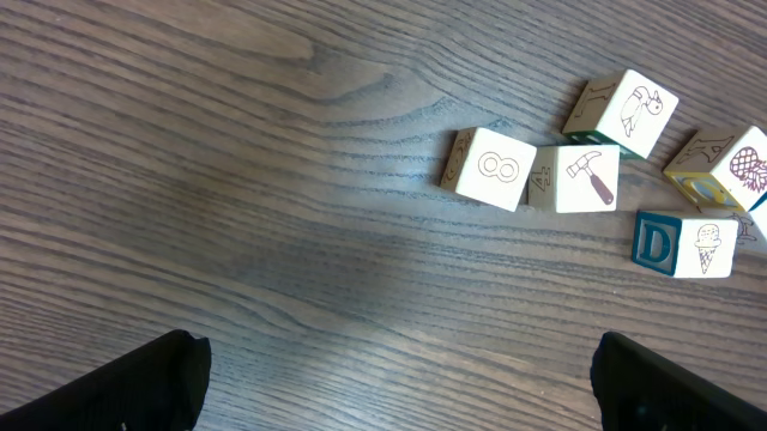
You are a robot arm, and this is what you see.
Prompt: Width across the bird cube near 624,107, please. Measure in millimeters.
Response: 39 mm, roughly.

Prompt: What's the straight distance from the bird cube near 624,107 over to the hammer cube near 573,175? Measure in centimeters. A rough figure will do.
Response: roughly 4 cm

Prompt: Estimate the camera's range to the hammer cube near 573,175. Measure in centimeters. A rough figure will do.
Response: Looks like 17 cm.

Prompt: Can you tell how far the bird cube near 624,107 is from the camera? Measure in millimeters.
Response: Its depth is about 171 mm.

